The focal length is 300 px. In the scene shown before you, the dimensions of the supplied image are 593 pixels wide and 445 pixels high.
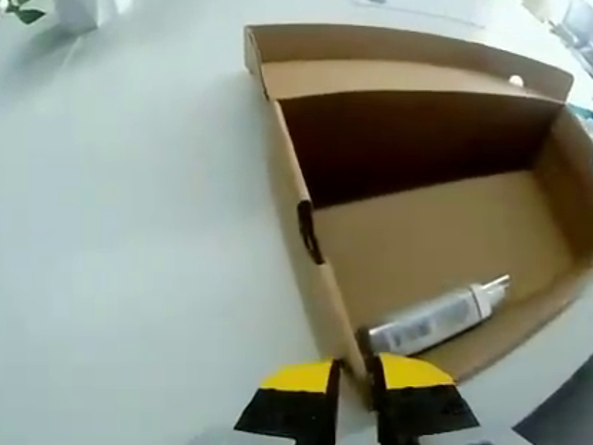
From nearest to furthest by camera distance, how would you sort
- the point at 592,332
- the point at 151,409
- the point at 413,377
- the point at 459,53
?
1. the point at 413,377
2. the point at 151,409
3. the point at 592,332
4. the point at 459,53

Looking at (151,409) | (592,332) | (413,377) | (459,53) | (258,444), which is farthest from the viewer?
(459,53)

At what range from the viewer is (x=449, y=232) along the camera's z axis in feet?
0.727

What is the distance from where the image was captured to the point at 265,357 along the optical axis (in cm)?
18.0

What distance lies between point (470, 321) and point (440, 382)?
114mm

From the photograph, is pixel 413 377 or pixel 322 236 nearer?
pixel 413 377

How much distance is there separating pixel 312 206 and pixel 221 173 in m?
0.078

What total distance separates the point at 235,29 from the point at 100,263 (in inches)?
12.14

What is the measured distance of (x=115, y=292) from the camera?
0.620 ft

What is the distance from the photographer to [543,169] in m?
0.246

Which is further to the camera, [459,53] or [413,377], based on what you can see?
[459,53]

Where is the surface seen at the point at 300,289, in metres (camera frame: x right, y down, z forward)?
(0.002, 0.045, 0.200)

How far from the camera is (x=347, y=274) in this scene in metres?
0.202

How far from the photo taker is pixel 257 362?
0.585ft

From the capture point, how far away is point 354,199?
22.8 cm

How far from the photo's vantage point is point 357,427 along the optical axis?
16.2 cm

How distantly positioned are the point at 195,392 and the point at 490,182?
1.010 feet

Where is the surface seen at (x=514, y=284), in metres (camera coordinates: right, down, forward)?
(0.182, 0.054, 0.204)

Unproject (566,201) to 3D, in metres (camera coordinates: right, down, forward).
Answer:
(0.277, -0.024, 0.222)

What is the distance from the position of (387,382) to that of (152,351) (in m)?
0.162

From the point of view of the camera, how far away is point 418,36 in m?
0.282

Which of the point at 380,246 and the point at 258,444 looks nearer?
the point at 258,444

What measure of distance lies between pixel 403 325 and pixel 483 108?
0.174 metres
